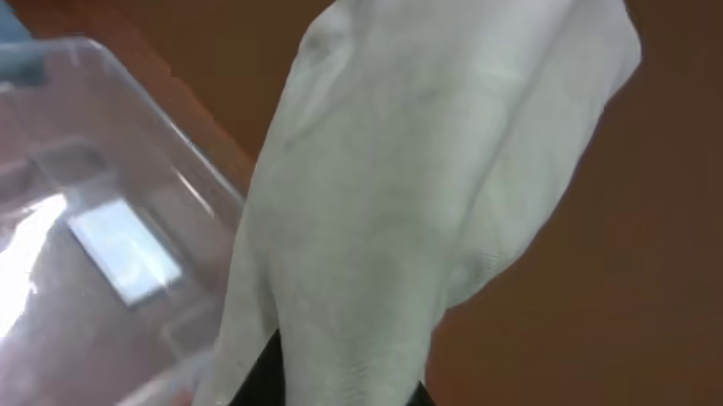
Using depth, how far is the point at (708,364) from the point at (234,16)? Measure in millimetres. 613 mm
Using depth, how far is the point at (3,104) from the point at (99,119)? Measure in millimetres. 92 mm
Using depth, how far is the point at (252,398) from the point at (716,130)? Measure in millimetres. 359 mm
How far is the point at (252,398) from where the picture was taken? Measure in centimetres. 6.4 cm
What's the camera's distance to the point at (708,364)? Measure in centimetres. 36.9 cm
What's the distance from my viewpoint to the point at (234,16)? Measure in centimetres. 56.1 cm
